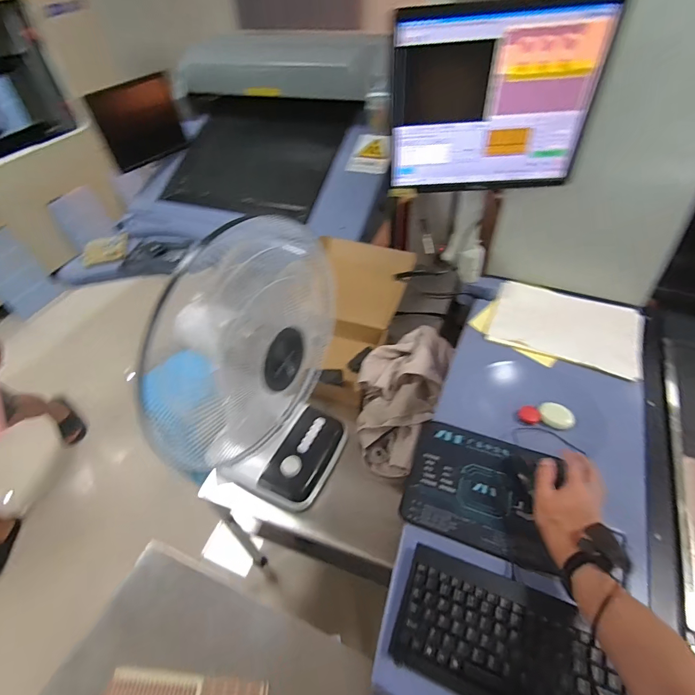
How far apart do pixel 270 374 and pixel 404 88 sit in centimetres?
57.2

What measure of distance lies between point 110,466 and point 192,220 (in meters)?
1.314

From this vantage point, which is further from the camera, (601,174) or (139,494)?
(139,494)

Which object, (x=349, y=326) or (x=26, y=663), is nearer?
(x=349, y=326)

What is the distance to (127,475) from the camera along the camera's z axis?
2053 mm

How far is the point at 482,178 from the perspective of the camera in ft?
2.649

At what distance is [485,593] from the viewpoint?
0.552 metres

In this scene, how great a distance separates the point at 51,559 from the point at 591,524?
6.988 ft

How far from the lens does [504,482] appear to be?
0.684m

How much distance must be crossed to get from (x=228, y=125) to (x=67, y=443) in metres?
1.650

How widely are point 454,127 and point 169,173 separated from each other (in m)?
1.456

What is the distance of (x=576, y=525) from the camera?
550mm

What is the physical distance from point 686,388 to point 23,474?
7.177ft

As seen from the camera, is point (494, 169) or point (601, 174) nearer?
point (494, 169)

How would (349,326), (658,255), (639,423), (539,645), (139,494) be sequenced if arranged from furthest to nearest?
1. (139,494)
2. (349,326)
3. (658,255)
4. (639,423)
5. (539,645)

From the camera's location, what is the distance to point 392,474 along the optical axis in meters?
0.986

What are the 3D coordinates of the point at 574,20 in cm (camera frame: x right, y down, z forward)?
(35.1, -50.9, 61.9)

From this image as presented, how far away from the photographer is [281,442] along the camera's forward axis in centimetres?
100.1

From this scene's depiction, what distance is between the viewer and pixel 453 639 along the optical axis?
1.690 feet

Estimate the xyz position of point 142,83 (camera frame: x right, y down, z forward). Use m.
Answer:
(-0.861, -1.105, 1.617)

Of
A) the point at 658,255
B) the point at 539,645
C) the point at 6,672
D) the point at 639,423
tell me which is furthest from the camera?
the point at 6,672

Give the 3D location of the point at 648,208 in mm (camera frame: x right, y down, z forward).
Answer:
(645, -299, 858)

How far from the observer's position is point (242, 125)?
69.74 inches
